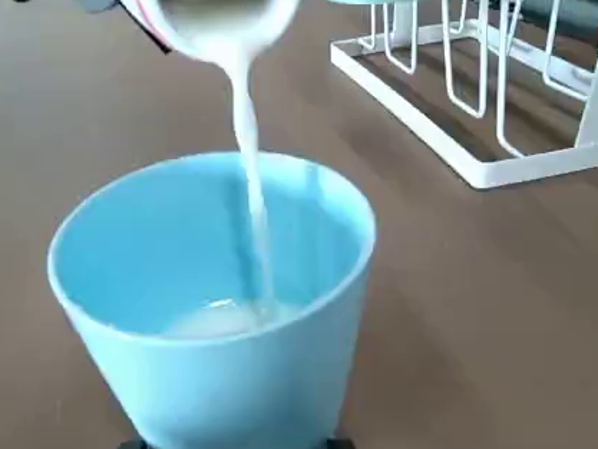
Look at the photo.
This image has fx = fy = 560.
Out of the blue cup seen at (215,320) and point (86,377), which one is the farther away?
Point (86,377), it's more distant.
Which lies at a shorter distance from the camera: point (276,55) or point (124,253)?
The closer one is point (124,253).
Checking: how far is point (86,377) from the blue cup seen at (215,320)? No need to be exact.
~3in
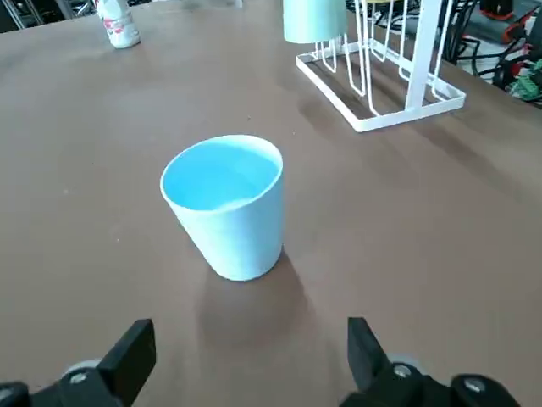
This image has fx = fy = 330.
Out of point (414,292) and the blue ceramic cup seen at (233,212), which one is the farther away?
Point (414,292), it's more distant.
Which lies at a shorter distance from the camera: point (483,317) or point (348,108)?
The closer one is point (483,317).
Checking: how far is the blue ceramic cup seen at (233,212) from point (483,317)? No need to be exact.
~7in
